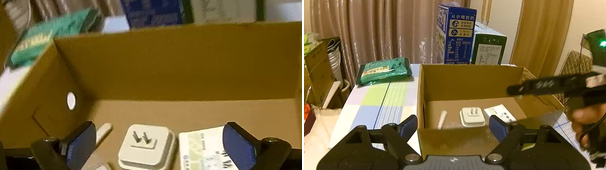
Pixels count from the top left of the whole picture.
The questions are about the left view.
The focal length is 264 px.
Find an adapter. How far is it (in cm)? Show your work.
Pixel: (147, 151)
Edge pixels: (121, 145), (175, 156)
Span in the image = sqrt((175 - 121)^2 + (156 - 145)^2) = 55 px
Actual span ≈ 6.6 cm
Distance = focal length * actual span / span in the image = 264 * 6.6 / 55 = 31.7 cm
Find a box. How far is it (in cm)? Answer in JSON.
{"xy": [181, 59], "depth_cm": 32.4}
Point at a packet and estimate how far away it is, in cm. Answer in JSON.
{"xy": [202, 157], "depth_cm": 27.7}
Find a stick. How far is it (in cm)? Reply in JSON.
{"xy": [104, 131], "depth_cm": 36.2}
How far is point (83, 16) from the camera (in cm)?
57.0
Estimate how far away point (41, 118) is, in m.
0.310
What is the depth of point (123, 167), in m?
0.301
